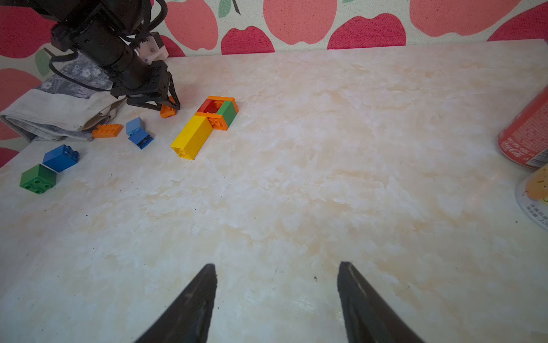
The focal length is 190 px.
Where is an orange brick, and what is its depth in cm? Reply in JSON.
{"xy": [109, 130], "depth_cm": 44.8}
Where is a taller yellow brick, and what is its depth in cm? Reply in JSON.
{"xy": [187, 144], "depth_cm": 34.2}
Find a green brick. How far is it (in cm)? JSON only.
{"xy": [227, 111], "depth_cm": 38.4}
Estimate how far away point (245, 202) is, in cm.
28.9
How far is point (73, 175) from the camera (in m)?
0.401
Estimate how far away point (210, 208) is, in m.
0.294
